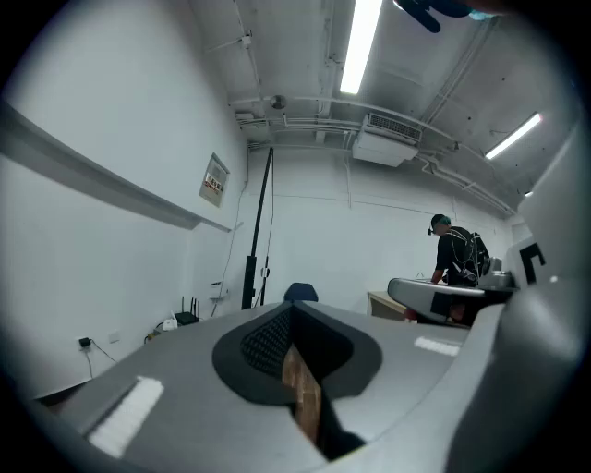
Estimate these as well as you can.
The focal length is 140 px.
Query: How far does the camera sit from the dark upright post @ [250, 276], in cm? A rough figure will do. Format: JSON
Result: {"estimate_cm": 55}
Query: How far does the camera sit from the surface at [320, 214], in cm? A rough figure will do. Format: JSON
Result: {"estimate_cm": 219}
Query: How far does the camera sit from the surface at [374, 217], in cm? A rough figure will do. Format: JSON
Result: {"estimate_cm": 215}
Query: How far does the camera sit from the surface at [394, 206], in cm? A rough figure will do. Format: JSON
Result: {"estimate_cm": 217}
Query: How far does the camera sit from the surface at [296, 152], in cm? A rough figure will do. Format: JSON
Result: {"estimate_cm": 240}
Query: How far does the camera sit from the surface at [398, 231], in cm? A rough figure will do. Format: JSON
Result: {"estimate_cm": 209}
